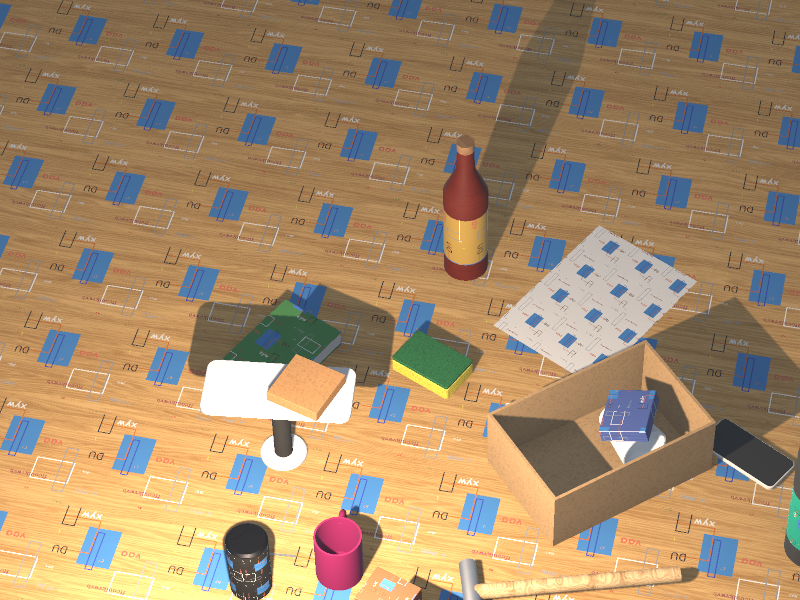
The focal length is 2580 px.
(1) Give me the range from the camera to the hammer at pixel (560, 583). Roughly is fine.
Solution: about 4.0 m
(2) How much distance separates the camera from the phone at pixel (750, 455)? Roughly is fine.
Solution: about 4.2 m
(3) Next, the distance between the point at (389, 286) and the bottle at pixel (465, 216). Roughly is fine.
Solution: about 0.2 m
(4) How distant is the phone at pixel (750, 455) from the sponge at pixel (432, 364)? Roughly is fine.
Solution: about 0.5 m
(5) What is the direct line distance between the point at (542, 395) and the hammer at pixel (560, 583)? Roughly is fine.
Solution: about 0.3 m
(6) Please report the distance between the lens and the bottle at pixel (465, 216). Roughly is fine.
Solution: about 4.3 m
(7) Give an estimate of the distance between the point at (63, 593) and the point at (323, 270). Roughly is fine.
Solution: about 0.8 m
